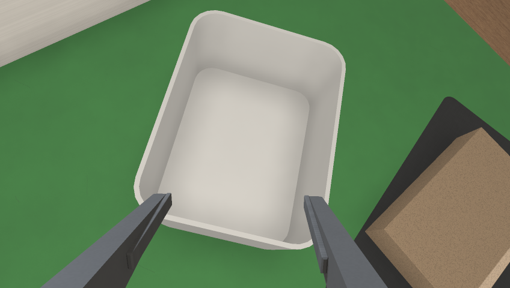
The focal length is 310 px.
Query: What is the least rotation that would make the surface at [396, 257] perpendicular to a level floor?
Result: 0°
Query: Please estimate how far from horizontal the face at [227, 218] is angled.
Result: 0°
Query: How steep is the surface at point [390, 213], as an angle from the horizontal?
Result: 90°
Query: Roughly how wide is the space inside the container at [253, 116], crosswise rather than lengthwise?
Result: 147mm
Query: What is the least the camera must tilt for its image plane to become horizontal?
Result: 21°
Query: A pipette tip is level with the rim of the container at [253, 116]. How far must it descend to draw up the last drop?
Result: 96mm
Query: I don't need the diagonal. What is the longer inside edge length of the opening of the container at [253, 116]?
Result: 194mm
